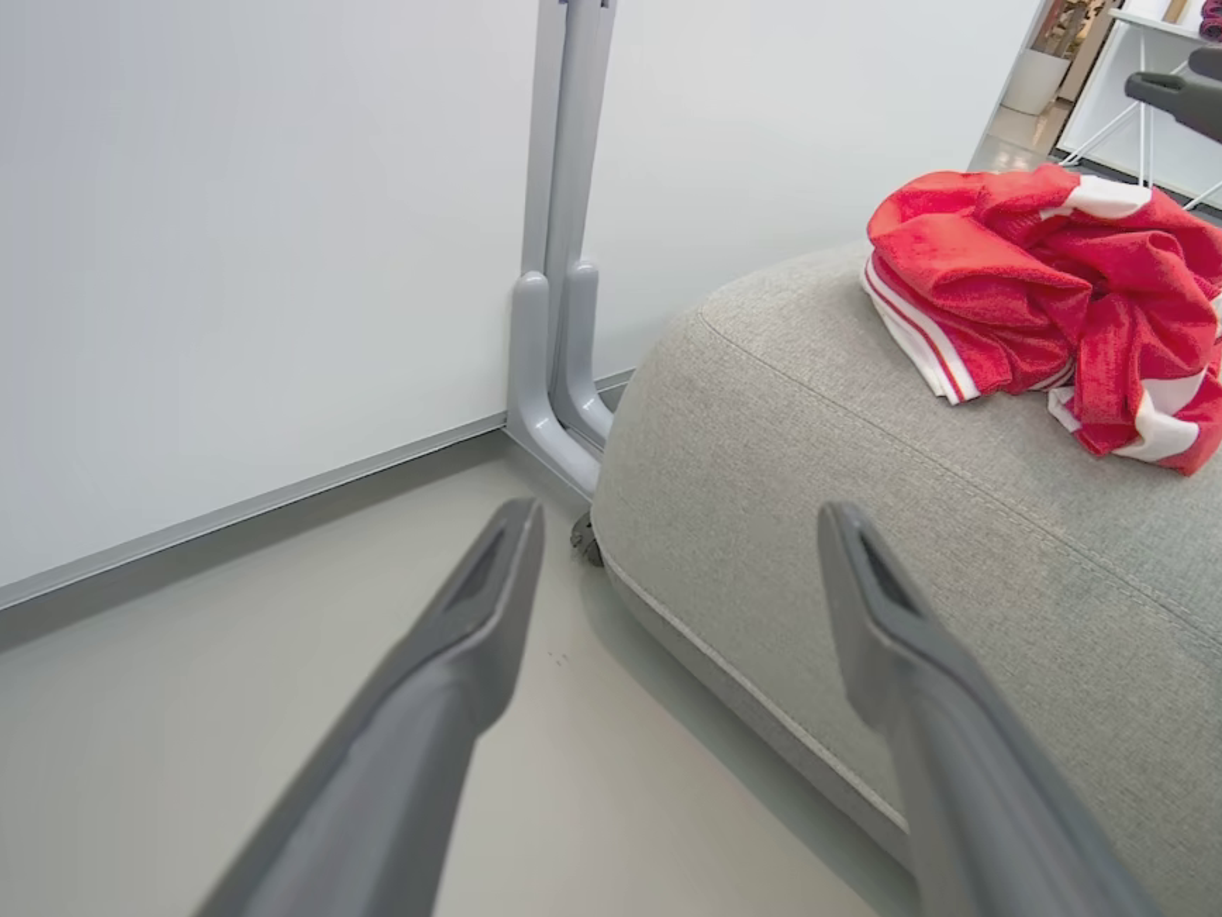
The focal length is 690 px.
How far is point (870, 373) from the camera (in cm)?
42.0
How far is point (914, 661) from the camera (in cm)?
7.7
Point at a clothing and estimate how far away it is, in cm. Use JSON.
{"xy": [1027, 266], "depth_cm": 36.0}
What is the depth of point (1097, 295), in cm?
37.7
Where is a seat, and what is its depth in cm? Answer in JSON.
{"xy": [1098, 593], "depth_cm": 33.7}
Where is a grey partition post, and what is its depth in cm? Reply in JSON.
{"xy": [556, 282], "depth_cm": 71.4}
